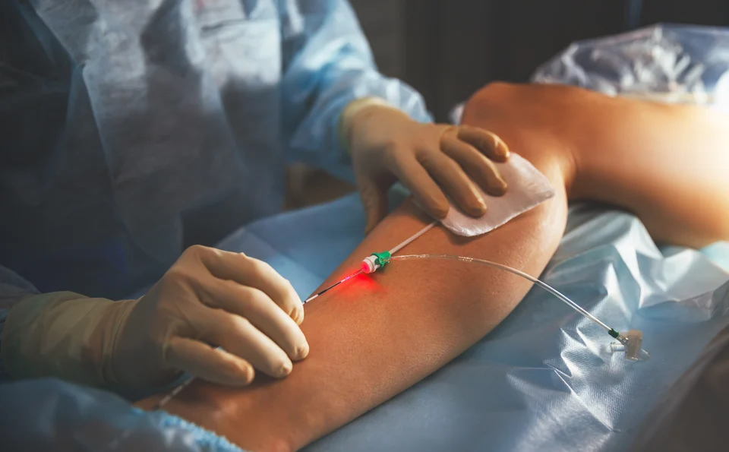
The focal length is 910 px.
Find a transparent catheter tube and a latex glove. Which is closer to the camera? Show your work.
Transparent catheter tube: pixel (624, 339), depth ~ 70.0 cm
Latex glove: pixel (420, 160), depth ~ 80.1 cm
Depths: 70.0 < 80.1
Closer to the camera: transparent catheter tube
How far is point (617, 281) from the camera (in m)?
0.770
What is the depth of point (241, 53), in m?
0.939
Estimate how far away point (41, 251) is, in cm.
80.9
